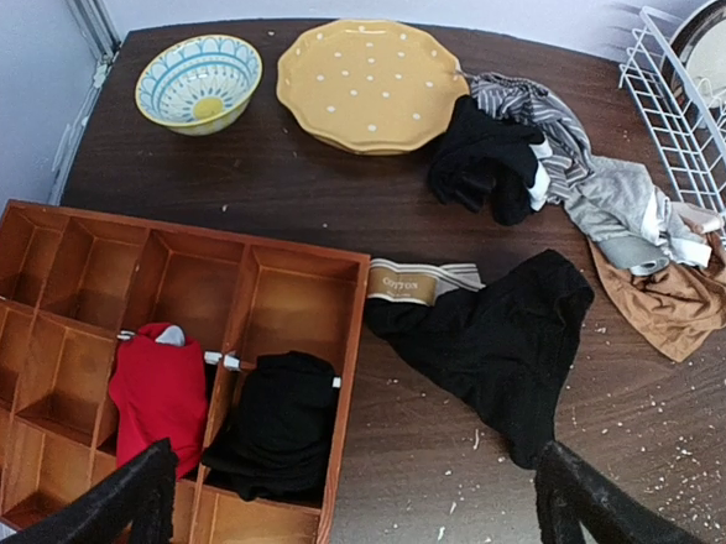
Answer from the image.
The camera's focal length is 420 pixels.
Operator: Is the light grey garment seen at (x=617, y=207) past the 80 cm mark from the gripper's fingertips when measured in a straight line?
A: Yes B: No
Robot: B
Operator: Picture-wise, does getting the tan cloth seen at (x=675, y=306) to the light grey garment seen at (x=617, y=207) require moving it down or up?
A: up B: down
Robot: A
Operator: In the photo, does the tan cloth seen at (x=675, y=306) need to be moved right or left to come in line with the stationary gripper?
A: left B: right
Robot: A
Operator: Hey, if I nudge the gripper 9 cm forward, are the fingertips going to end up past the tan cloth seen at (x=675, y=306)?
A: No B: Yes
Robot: A
